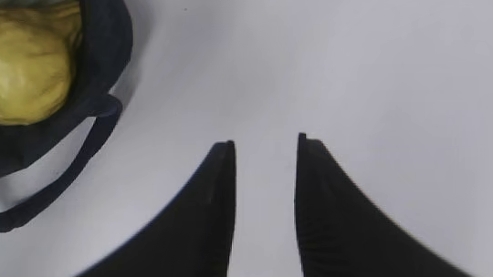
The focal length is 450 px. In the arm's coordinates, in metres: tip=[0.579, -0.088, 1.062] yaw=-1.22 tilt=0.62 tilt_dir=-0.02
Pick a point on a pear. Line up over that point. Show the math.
Pear: pixel (18, 64)
Going straight down, the gripper lands at: (180, 155)
Gap right in the picture ≈ -0.098 m
Gap up in the picture ≈ 0.053 m
Picture right, in the arm's axes = (cos(yaw), sin(yaw)) = (cos(-1.22), sin(-1.22)) = (0.344, -0.939)
Picture up, in the arm's axes = (-sin(yaw), cos(yaw)) = (0.939, 0.344)
Move = gap right · picture right + gap up · picture up = -0.098 · (0.344, -0.939) + 0.053 · (0.939, 0.344) = (0.016, 0.110) m
Goal = tip + move = (0.579, -0.088) + (0.016, 0.110) = (0.595, 0.022) m
Length of the move = √(0.016² + 0.110²) = 0.111 m
Already lined up (within 0.02 m)? 0.111 ≥ 0.02, so no
